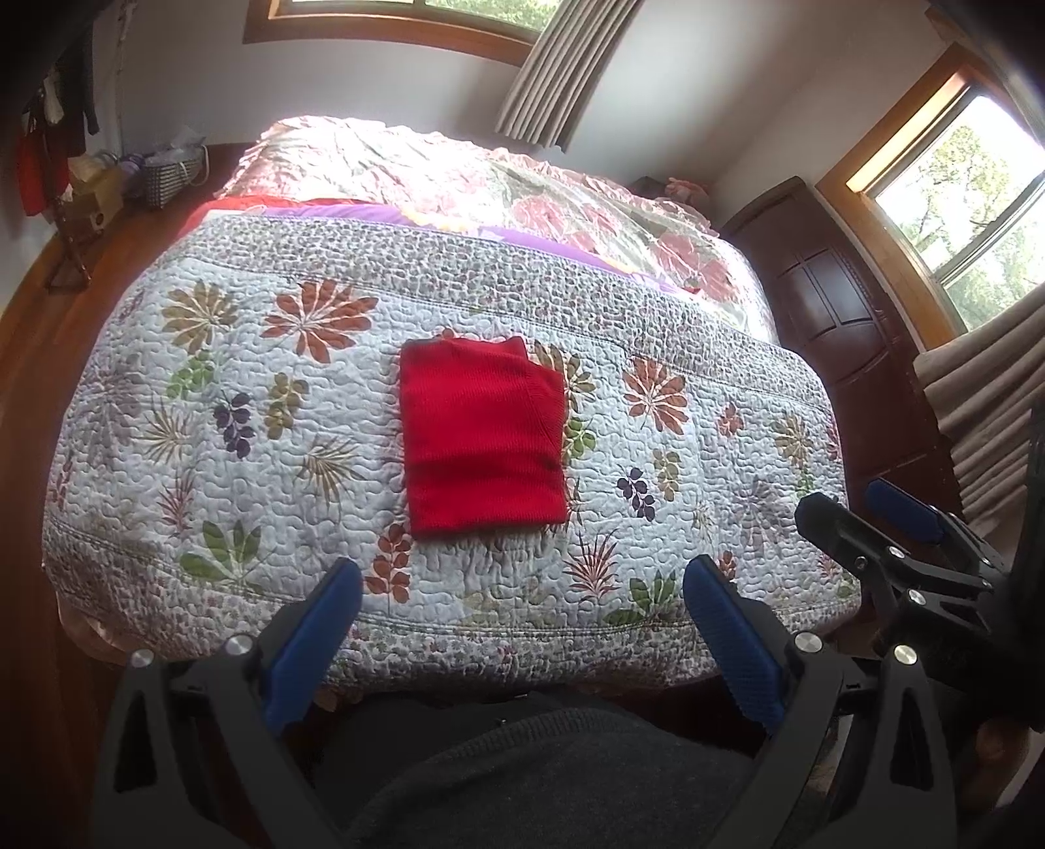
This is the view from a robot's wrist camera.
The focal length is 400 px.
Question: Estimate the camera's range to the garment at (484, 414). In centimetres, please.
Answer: 52.9 centimetres

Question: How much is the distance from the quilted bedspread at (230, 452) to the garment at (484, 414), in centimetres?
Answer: 34.6 centimetres

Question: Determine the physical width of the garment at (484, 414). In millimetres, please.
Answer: 218 millimetres

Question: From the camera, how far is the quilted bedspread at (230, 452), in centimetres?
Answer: 40.6 centimetres

